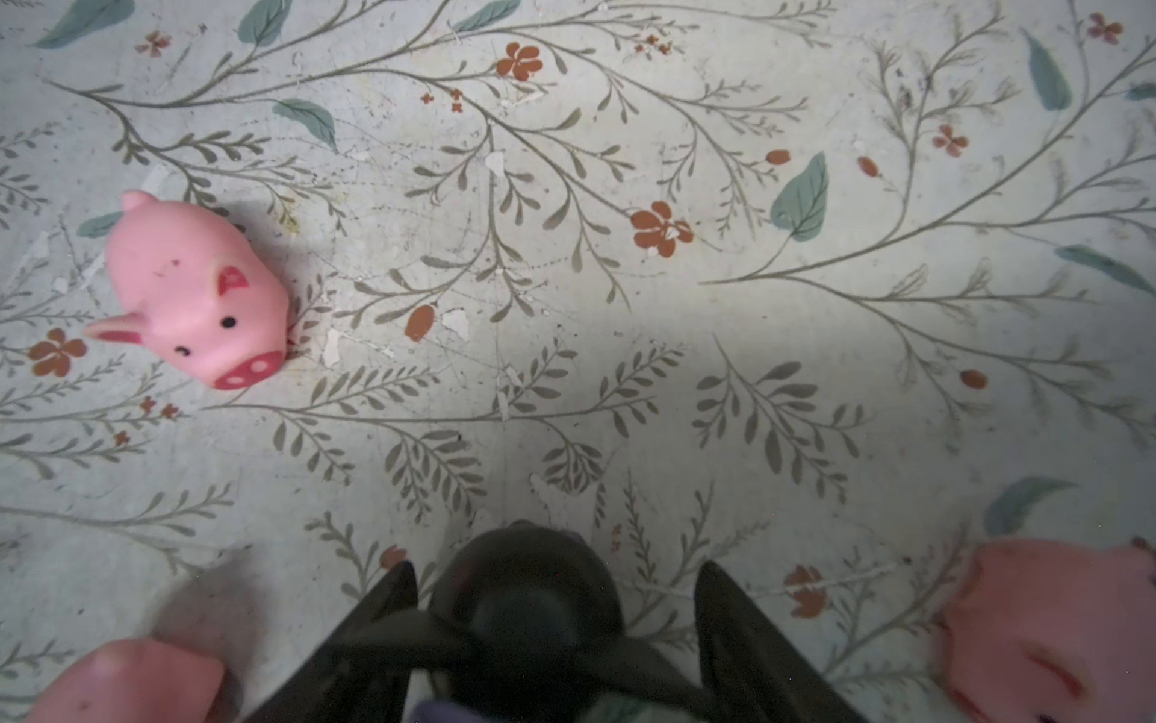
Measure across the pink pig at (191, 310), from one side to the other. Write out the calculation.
Real size ≈ 3.7 cm
Edges: (173, 364), (224, 219)
Size in the image = √((224 - 173)² + (364 - 219)²) = 154 px
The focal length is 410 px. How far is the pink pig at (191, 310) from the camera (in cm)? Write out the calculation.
Depth = focal length × real size / size in the image = 410 × 3.7 / 154 = 9.9 cm
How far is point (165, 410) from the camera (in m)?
0.113
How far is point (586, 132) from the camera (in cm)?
13.8
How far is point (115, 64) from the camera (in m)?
0.137
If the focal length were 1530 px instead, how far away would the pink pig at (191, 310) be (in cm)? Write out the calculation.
Depth = focal length × real size / size in the image = 1530 × 3.7 / 154 = 36.8 cm
